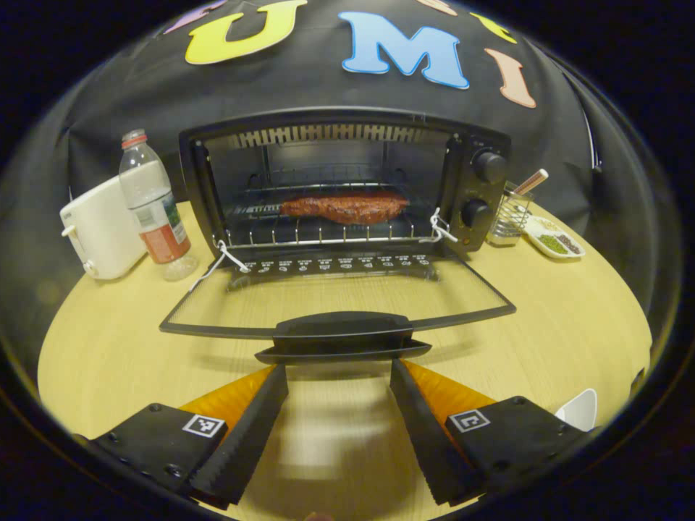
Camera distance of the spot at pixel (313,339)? About 127 mm.
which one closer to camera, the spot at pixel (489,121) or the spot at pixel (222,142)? The spot at pixel (222,142).
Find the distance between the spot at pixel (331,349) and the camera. About 132 mm.
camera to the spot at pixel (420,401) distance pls About 88 mm.
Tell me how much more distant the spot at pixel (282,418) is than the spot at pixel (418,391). About 37 mm.
